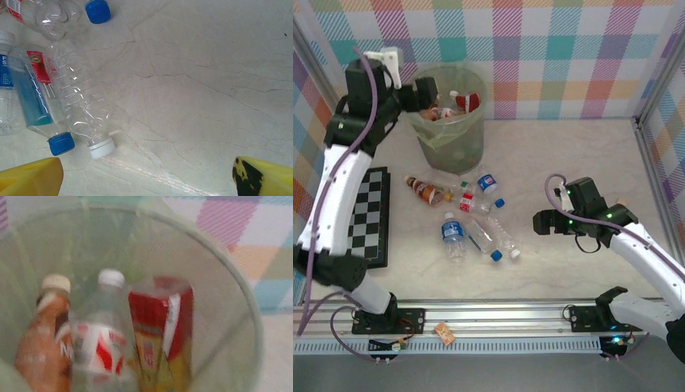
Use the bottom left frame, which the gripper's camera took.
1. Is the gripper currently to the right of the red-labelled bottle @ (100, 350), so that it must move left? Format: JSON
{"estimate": true}
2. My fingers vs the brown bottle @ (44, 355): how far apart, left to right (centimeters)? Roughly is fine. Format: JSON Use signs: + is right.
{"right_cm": -10}
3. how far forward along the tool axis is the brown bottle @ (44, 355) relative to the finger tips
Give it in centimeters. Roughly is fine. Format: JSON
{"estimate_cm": 19}
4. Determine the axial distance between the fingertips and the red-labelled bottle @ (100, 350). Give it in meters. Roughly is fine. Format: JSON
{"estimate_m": 0.22}
